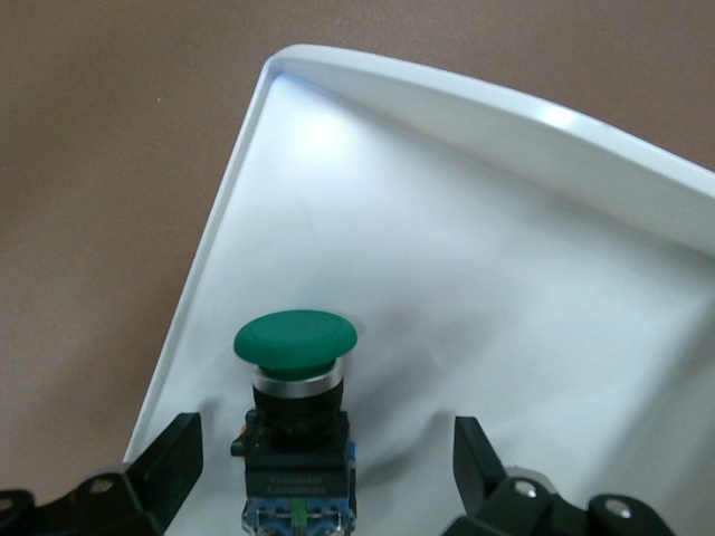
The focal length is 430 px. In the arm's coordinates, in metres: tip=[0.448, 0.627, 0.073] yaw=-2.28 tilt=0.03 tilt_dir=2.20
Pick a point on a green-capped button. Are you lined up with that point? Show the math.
Green-capped button: pixel (297, 431)
Going straight down, the gripper lands at: (331, 427)
Error right in the picture ~ -0.009 m
Error up in the picture ~ 0.006 m
Picture right, in the arm's axes = (cos(yaw), sin(yaw)) = (cos(-2.28), sin(-2.28)) = (-0.651, -0.759)
Picture up, in the arm's axes = (-sin(yaw), cos(yaw)) = (0.759, -0.651)
Move = error right * picture right + error up * picture up = -0.009 * (-0.651, -0.759) + 0.006 * (0.759, -0.651) = (0.010, 0.003) m
New position = tip + move = (0.448, 0.627) + (0.010, 0.003) = (0.458, 0.630) m
Distance to move = sqrt(0.010**2 + 0.003**2) = 0.010 m
Lined up (within 0.02 m)? 0.010 < 0.02, so yes
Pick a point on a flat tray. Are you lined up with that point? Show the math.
Flat tray: pixel (469, 257)
Going straight down, the gripper lands at: (331, 427)
Error right in the picture ~ 0.058 m
Error up in the picture ~ 0.062 m
Picture right, in the arm's axes = (cos(yaw), sin(yaw)) = (cos(-2.28), sin(-2.28)) = (-0.651, -0.759)
Picture up, in the arm's axes = (-sin(yaw), cos(yaw)) = (0.759, -0.651)
Move = error right * picture right + error up * picture up = 0.058 * (-0.651, -0.759) + 0.062 * (0.759, -0.651) = (0.009, -0.084) m
New position = tip + move = (0.448, 0.627) + (0.009, -0.084) = (0.457, 0.543) m
Distance to move = sqrt(0.009**2 + (-0.084)**2) = 0.084 m
Lined up (within 0.02 m)? 0.084 >= 0.02, so no
